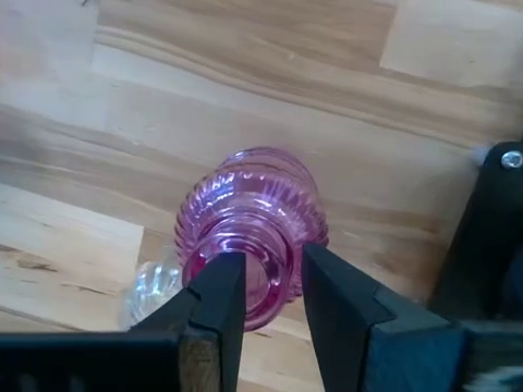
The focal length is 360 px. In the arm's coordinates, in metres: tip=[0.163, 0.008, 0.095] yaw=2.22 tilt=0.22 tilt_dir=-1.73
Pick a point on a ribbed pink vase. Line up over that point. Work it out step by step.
Ribbed pink vase: pixel (252, 212)
Going straight down, the gripper lands at: (274, 257)
Gap right in the image ≈ -0.008 m
Gap up in the image ≈ 0.011 m
Image right, in the arm's axes = (cos(yaw), sin(yaw)) = (cos(2.22), sin(2.22)) = (-0.605, 0.797)
Image up, in the arm's axes = (-sin(yaw), cos(yaw)) = (-0.797, -0.605)
Move = gap right * image right + gap up * image up = -0.008 * (-0.605, 0.797) + 0.011 * (-0.797, -0.605) = (-0.004, -0.013) m
Target = tip + move = (0.163, 0.008) + (-0.004, -0.013) = (0.159, -0.005) m
Distance to move = sqrt((-0.004)^2 + (-0.013)^2) = 0.014 m
Lined up before moving (within 0.02 m)? 0.014 < 0.02, so yes
